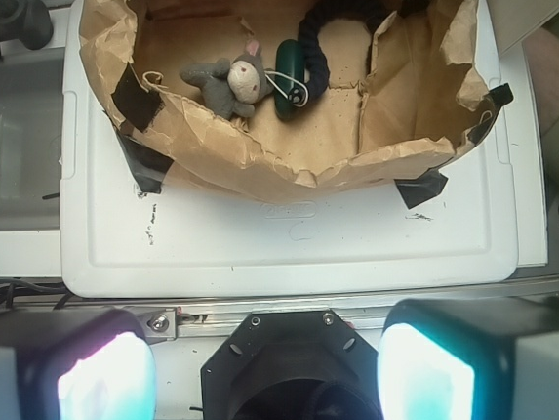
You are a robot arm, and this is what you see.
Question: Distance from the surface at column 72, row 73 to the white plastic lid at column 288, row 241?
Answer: 25.2 cm.

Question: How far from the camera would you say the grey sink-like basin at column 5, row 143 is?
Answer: 33.8 cm.

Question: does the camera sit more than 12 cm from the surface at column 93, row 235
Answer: Yes.

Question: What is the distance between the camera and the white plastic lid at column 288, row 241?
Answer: 27.6 cm.

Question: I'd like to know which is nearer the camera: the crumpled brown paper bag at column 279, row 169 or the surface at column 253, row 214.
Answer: The crumpled brown paper bag at column 279, row 169.

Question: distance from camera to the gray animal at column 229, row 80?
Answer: 24.5 cm.

